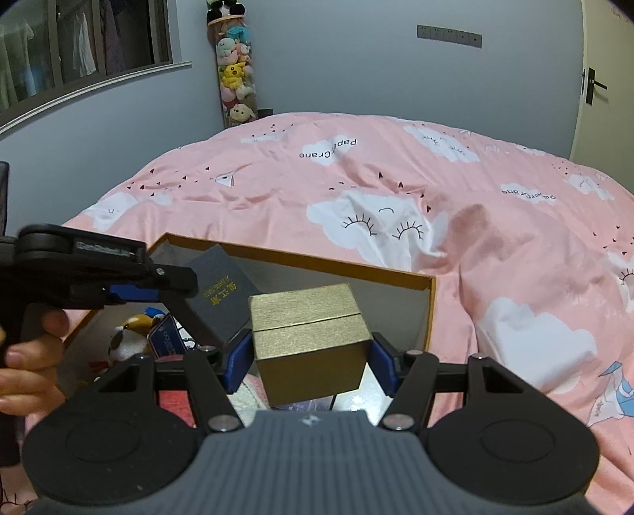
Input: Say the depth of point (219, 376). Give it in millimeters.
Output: 96 mm
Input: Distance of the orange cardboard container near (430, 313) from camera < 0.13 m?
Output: no
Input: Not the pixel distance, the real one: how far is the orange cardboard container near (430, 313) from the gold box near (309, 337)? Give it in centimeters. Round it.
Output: 12 cm
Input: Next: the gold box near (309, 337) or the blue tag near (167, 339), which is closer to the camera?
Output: the gold box
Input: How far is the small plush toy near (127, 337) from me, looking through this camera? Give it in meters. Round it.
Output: 0.23 m
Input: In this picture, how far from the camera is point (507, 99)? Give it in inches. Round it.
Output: 54 in
